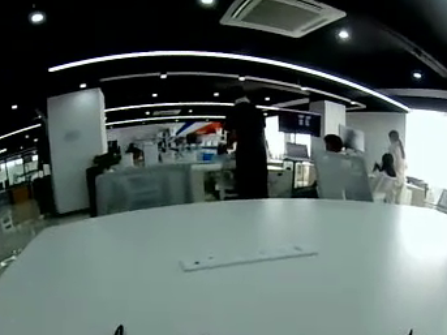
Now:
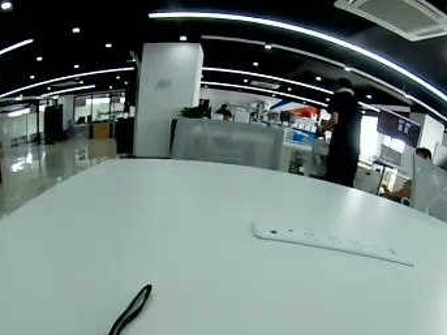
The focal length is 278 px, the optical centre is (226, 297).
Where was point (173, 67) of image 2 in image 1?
[78, 116]
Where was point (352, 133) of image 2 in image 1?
[259, 137]
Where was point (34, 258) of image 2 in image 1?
[25, 328]
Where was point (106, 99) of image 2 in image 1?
[19, 160]
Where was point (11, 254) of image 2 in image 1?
[3, 329]
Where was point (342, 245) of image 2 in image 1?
[255, 256]
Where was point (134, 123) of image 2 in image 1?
[51, 180]
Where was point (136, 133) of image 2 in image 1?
[55, 191]
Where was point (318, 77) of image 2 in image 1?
[216, 92]
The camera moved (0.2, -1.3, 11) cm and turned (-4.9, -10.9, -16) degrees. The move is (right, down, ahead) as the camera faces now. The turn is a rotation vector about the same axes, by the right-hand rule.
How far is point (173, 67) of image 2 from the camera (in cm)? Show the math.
Match in image 1: (78, 116)
Lens distortion: too large to triangulate
Estimated depth ≈ 404.6 cm
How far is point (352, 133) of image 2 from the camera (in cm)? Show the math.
Match in image 1: (259, 137)
Lens distortion: too large to triangulate
Estimated depth ≈ 215.6 cm
